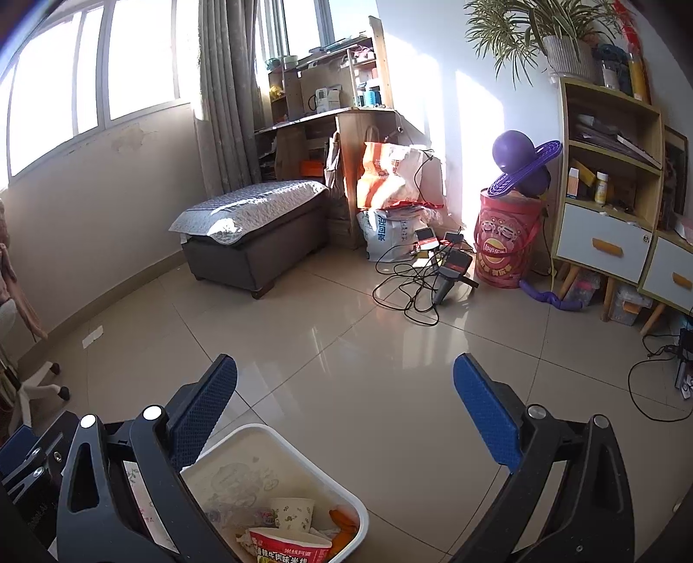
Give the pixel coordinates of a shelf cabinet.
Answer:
[607, 186]

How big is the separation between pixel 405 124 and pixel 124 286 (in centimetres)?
188.2

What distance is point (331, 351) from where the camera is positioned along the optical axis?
777mm

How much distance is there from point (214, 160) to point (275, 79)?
2.851 ft

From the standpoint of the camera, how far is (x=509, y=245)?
0.816 meters

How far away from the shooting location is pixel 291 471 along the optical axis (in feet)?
1.155

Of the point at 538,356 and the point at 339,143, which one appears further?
the point at 339,143

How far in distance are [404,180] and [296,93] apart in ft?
3.830

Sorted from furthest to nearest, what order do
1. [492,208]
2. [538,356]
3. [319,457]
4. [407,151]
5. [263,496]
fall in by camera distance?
[407,151] > [492,208] > [538,356] > [319,457] > [263,496]

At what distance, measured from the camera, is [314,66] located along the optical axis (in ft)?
4.054

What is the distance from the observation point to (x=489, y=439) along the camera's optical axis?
0.071 metres

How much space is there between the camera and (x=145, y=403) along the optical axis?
0.617m

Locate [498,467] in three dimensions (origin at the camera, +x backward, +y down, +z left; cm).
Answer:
(-39.8, 39.2, -32.3)

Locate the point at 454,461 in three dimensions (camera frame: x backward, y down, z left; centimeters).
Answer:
(-43.9, 37.9, -22.7)

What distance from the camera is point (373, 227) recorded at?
1.181 metres

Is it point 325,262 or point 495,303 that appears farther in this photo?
point 325,262

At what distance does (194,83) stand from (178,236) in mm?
1001

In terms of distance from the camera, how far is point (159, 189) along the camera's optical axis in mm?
1311
